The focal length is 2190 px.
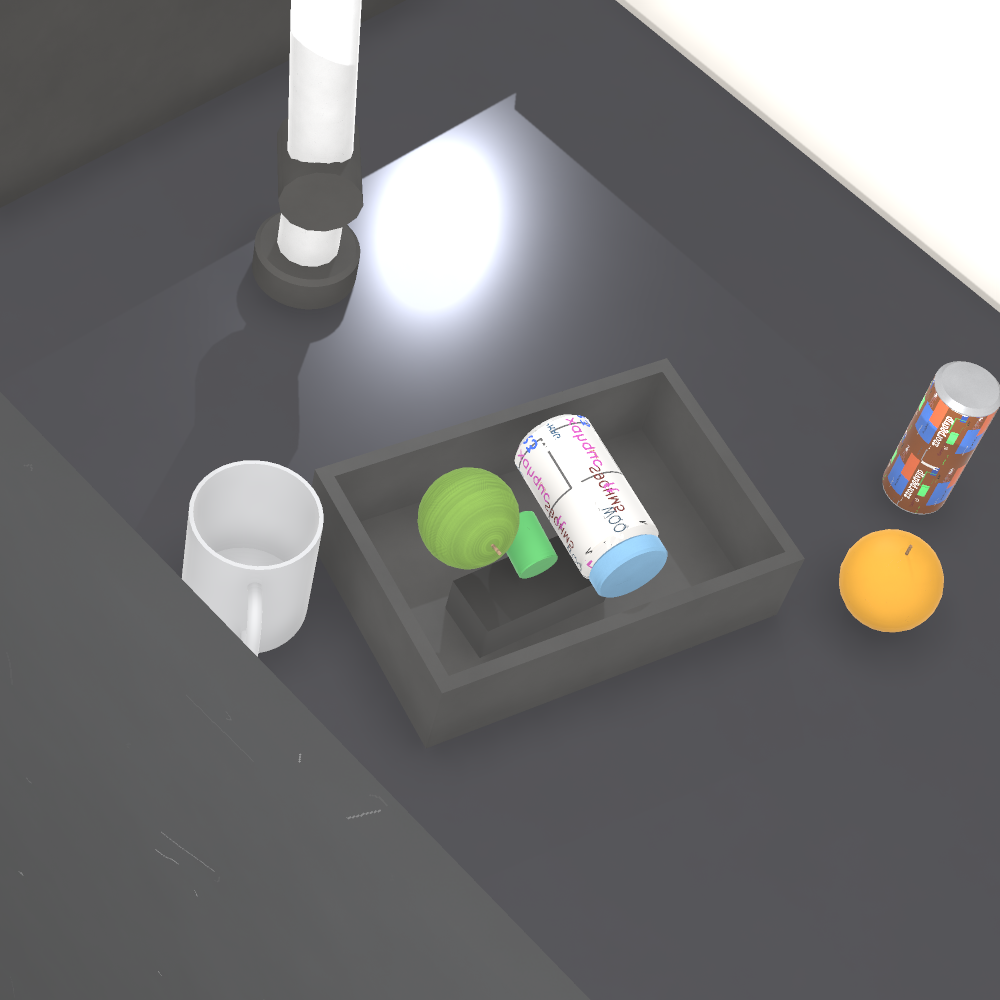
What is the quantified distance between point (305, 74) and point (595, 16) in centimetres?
52.1

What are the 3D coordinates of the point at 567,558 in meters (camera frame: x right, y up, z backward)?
(0.049, -0.043, -1.600)

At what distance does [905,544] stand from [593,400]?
256mm

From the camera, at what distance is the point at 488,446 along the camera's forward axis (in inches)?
64.36

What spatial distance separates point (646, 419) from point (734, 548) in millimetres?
133

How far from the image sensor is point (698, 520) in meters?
1.687

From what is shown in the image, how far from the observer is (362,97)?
1900 mm

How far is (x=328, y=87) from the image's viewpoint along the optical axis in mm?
1574

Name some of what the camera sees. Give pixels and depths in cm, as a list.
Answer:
- can (941, 437): 165.4 cm
- block (517, 601): 157.0 cm

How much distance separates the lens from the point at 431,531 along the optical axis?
152.0 cm

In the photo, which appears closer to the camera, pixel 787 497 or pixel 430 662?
pixel 430 662

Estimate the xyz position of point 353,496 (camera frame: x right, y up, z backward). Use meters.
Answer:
(-0.107, 0.003, -1.596)

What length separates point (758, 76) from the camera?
197.8 centimetres

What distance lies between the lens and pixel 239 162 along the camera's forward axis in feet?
6.000

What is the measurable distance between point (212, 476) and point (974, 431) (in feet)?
1.878

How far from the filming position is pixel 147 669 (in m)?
0.905

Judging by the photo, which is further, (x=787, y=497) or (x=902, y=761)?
(x=787, y=497)

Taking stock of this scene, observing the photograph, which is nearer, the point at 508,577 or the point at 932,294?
the point at 508,577
